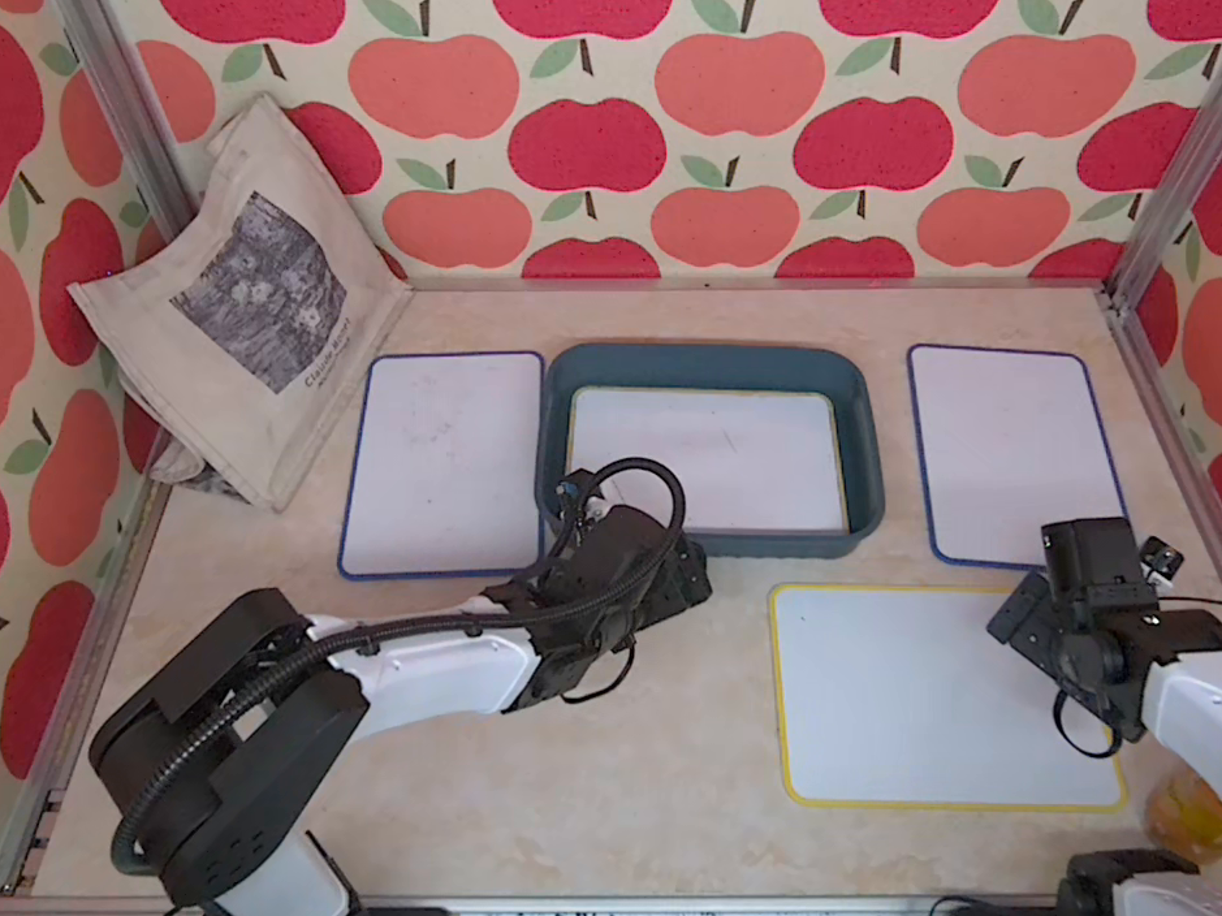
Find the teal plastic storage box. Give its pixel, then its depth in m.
(743, 367), 1.068 m
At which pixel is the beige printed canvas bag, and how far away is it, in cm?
(240, 345), 104.1 cm
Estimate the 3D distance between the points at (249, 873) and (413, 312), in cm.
81.1
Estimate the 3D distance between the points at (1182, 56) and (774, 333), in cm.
53.0
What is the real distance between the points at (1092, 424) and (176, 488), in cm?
102.0
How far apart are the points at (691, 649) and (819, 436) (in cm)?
28.9
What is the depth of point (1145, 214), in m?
1.184
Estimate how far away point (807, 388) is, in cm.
111.0
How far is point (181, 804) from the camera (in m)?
0.431
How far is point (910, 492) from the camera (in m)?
1.038
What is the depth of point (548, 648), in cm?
64.4
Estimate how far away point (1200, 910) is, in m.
0.594
